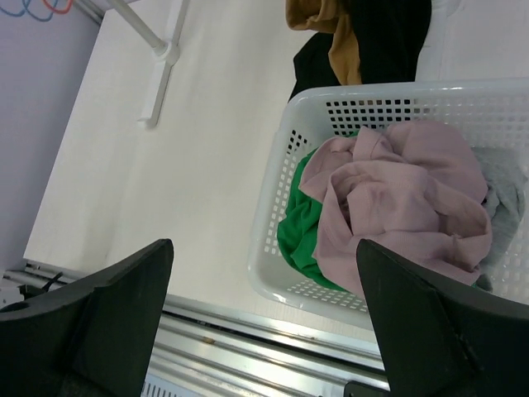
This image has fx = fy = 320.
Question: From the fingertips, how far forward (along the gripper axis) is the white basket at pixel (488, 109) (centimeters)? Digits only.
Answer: 19.9

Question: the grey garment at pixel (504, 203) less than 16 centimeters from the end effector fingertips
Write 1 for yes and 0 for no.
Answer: 0

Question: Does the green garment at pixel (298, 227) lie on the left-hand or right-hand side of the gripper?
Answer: right

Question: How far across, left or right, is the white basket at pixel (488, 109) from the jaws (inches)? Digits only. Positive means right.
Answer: 8.9

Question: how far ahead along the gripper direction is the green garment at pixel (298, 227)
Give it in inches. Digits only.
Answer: 5.5

